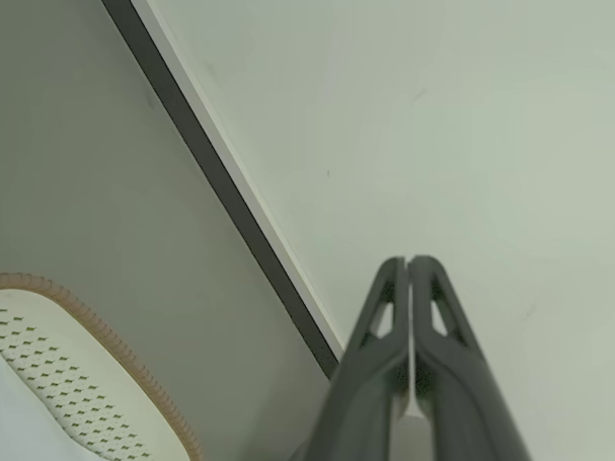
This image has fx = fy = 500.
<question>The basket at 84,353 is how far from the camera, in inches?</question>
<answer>about 17.6 inches</answer>
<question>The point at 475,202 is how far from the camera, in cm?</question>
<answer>about 73.3 centimetres</answer>
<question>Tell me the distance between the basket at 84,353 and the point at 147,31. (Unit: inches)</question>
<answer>about 18.8 inches</answer>
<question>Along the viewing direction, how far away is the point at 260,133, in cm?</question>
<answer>about 78.1 centimetres</answer>
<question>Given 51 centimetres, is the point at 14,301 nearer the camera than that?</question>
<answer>yes</answer>
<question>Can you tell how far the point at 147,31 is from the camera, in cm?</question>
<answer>about 73.6 centimetres</answer>
